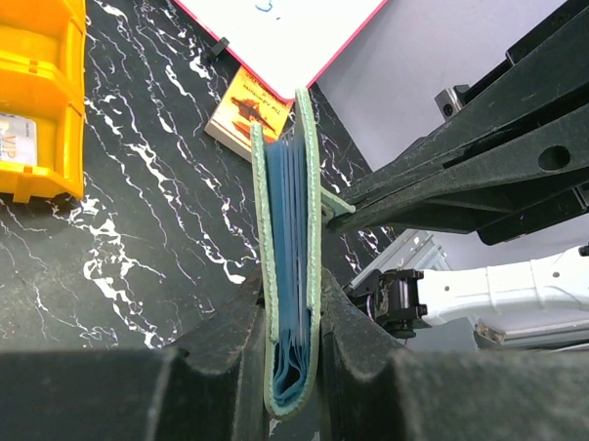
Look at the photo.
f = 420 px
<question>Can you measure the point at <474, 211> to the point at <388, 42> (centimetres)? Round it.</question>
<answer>It comes to 63 cm.</answer>
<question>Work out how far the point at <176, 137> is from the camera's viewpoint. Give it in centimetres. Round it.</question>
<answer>It's roughly 59 cm from the lens.</answer>
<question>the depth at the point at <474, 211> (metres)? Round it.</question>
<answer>Maybe 0.18 m.</answer>
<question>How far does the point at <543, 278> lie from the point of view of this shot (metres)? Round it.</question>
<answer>Approximately 0.47 m.</answer>
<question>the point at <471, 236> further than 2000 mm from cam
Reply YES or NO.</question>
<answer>NO</answer>
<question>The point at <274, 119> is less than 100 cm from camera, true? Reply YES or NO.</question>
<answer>YES</answer>
